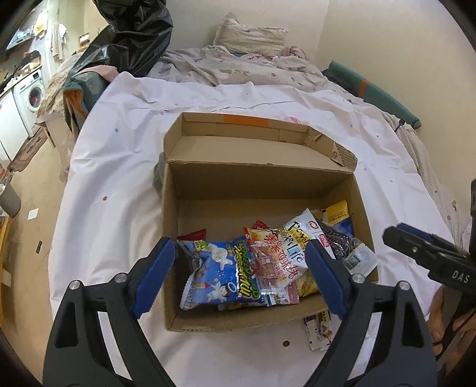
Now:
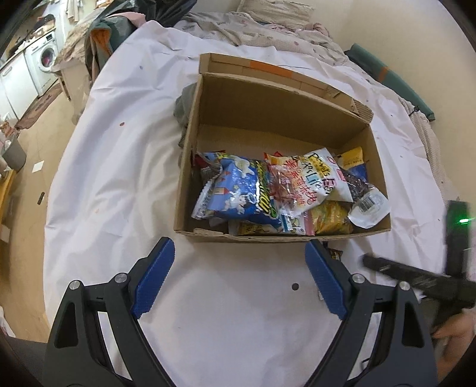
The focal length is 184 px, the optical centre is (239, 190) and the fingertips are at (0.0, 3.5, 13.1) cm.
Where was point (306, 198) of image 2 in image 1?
[287, 273]
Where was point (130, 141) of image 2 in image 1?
[115, 218]
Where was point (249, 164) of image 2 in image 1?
[227, 254]
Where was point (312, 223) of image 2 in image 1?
[296, 291]
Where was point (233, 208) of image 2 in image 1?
[215, 299]
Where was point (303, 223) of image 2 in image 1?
[286, 294]
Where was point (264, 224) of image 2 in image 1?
[248, 302]
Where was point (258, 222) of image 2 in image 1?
[243, 302]
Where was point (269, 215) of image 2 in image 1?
[251, 297]
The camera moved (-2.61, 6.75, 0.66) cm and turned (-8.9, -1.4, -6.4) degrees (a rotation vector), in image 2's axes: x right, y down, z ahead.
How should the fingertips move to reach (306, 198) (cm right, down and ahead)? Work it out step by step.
Same point in image 1: (287, 273)
Lens distortion: too large to triangulate
Estimated depth ≈ 21.3 cm
Right of the camera ≈ 8.2 cm
Down from the camera ≈ 0.9 cm
From the fingertips = (right, down, depth) − fingertips = (8.2, 0.9, 21.3) − (0.0, 3.5, 13.1) = (8.2, -2.6, 8.2) cm
Between the fingers? no
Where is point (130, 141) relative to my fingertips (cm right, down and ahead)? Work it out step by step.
Same point in image 1: (115, 218)
Lens distortion: too large to triangulate
Estimated depth ≈ 26.5 cm
Right of the camera ≈ -18.4 cm
Down from the camera ≈ -8.4 cm
From the fingertips = (right, down, depth) − fingertips = (-18.4, -8.4, 26.5) − (0.0, 3.5, 13.1) = (-18.4, -11.9, 13.4) cm
Between the fingers? no
